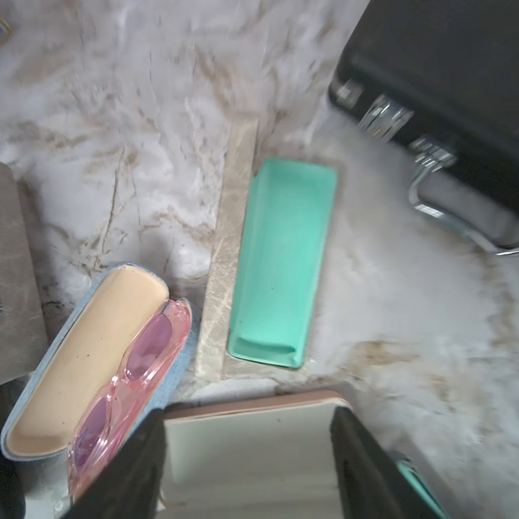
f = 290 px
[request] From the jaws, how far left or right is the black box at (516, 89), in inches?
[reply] 7.2 inches right.
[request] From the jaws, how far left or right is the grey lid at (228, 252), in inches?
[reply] 0.6 inches left.
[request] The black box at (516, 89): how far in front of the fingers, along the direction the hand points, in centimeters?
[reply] Approximately 16.9 centimeters.
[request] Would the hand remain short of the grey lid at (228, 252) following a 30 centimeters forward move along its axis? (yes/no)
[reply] No.
